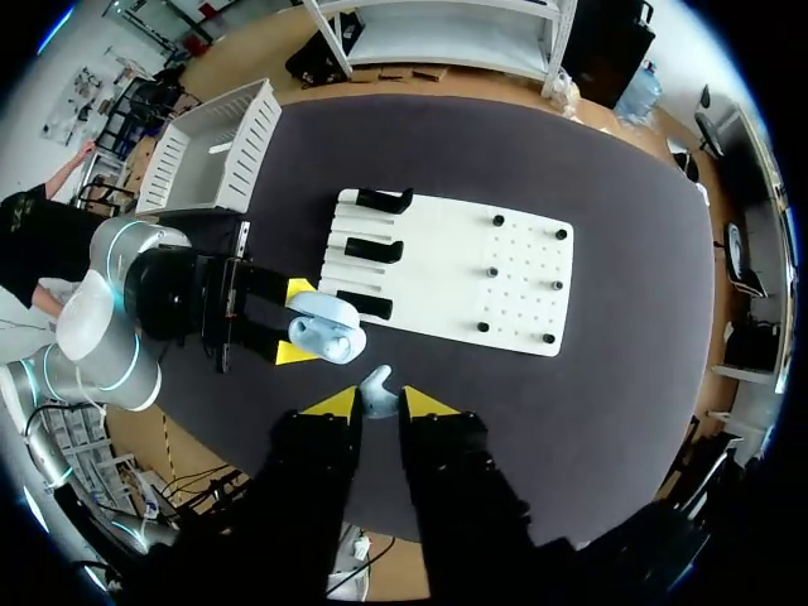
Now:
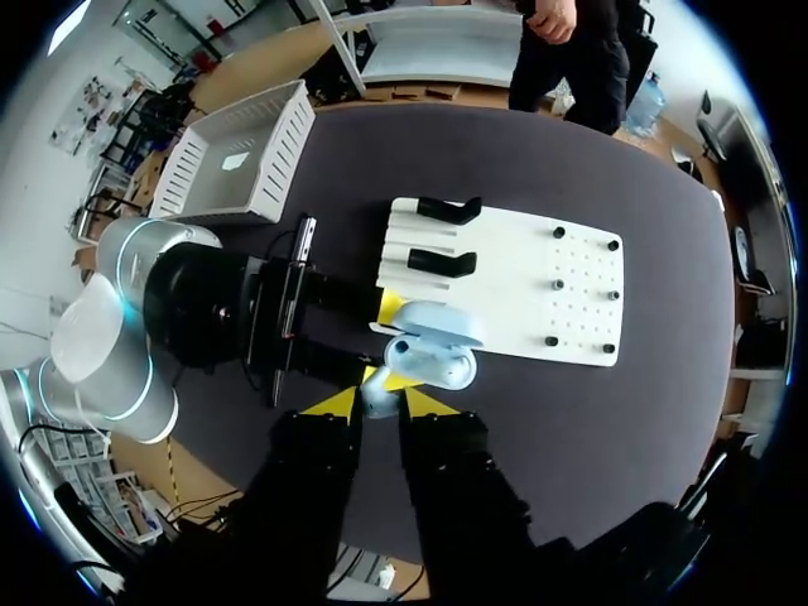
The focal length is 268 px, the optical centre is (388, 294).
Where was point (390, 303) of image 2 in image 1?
[292, 291]
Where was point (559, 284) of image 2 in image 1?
[493, 271]
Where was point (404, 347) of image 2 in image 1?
[303, 327]
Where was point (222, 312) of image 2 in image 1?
[176, 299]
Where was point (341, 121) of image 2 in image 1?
[307, 114]
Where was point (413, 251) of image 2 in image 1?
[350, 240]
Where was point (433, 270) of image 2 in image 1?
[368, 257]
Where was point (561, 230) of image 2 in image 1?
[500, 218]
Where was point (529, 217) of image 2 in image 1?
[470, 206]
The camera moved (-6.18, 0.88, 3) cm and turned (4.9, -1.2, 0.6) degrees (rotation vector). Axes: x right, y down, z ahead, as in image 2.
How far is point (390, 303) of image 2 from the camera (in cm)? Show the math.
In image 1: (292, 291)
Lens distortion: small
Without the rotation = (292, 291) rotated by (-4.9, 1.2, -0.6) degrees = (298, 315)
Disparity in x = 298 − 390 = -92 px
Pixels from centre = 298 − 388 = -90 px
Depth = (focal length × move right − pixels from centre × move ahead) / disparity = (268 × (-6.18) − (-90) × 3) / (-92) = (-1656.24 − (-270)) / (-92) = -1386.24 / (-92) = 15.1 cm
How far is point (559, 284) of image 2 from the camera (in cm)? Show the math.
In image 1: (493, 271)
Lens distortion: too large to triangulate
Estimated depth ≈ 24.1 cm
